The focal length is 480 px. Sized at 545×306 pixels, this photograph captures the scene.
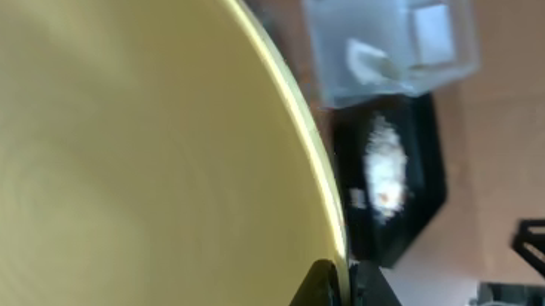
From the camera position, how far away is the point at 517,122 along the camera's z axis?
0.961 meters

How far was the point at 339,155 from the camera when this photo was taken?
557 millimetres

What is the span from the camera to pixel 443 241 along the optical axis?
0.858 meters

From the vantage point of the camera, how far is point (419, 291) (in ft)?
2.443

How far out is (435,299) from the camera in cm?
80.3

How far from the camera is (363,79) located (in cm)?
58.8

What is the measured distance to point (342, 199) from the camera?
21.94 inches

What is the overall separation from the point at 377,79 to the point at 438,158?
22.7cm

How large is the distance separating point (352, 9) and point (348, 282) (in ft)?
1.650

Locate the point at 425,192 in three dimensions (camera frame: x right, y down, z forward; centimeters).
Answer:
(24.6, 6.3, 75.6)

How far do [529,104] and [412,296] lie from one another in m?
0.499

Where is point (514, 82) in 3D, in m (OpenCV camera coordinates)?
(0.506, -0.146, 0.944)

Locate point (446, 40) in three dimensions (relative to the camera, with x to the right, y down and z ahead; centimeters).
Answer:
(27.8, -17.9, 73.1)

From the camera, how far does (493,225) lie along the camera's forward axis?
104.4 cm

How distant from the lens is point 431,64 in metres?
0.748
